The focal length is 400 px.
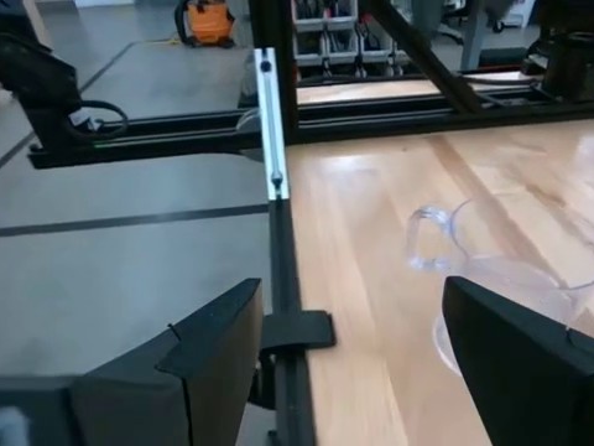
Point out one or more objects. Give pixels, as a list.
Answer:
- glass (516,279)

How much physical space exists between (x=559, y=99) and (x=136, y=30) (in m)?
5.033

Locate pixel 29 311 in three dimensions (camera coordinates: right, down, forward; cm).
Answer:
(-95.1, 31.5, 144.8)

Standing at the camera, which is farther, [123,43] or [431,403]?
[123,43]

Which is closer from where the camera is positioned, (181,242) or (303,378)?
(303,378)

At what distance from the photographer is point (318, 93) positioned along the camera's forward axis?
1.835 feet

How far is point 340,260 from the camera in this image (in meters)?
0.307

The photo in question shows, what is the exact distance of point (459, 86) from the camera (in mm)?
436

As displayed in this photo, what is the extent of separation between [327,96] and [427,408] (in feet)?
1.441

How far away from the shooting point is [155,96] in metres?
2.989

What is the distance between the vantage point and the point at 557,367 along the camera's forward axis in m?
0.061

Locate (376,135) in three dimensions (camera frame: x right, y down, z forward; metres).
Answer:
(0.093, -0.102, 0.464)

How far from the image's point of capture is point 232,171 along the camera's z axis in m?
2.144

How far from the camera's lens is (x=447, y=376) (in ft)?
0.737

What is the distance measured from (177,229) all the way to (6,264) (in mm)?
682

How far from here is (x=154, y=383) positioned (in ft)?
0.174

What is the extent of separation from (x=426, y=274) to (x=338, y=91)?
357 millimetres

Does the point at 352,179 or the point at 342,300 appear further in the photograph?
the point at 352,179
